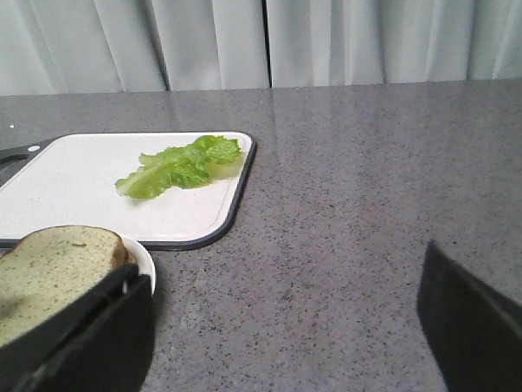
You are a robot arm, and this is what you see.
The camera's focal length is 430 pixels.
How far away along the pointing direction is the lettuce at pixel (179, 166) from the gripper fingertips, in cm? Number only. 39
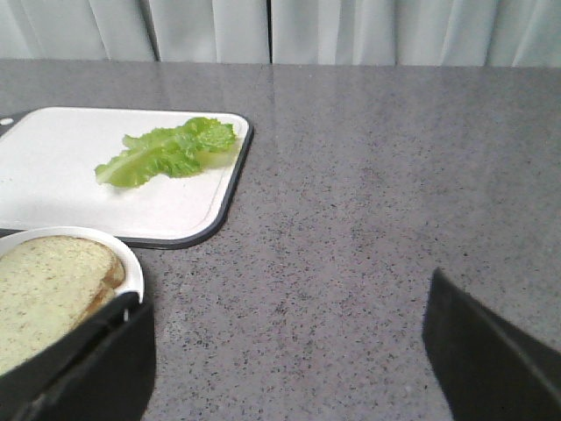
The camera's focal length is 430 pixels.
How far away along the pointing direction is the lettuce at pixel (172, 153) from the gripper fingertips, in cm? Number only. 37
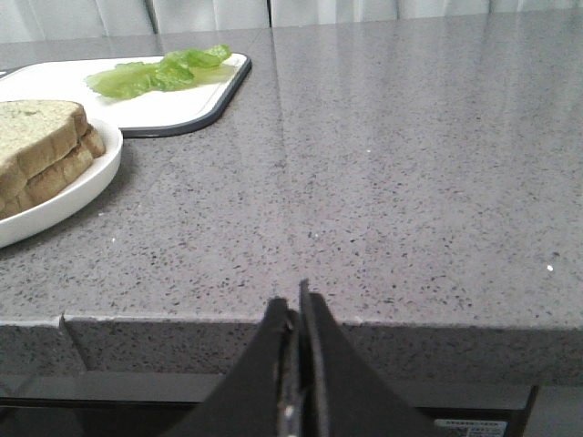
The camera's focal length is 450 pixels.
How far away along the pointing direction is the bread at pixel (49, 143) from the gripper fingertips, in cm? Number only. 19
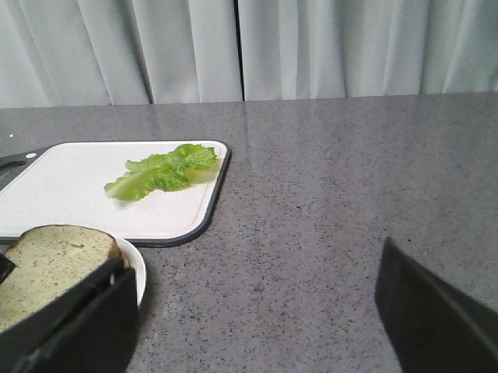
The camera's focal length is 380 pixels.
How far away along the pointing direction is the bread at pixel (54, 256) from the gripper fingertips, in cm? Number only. 22
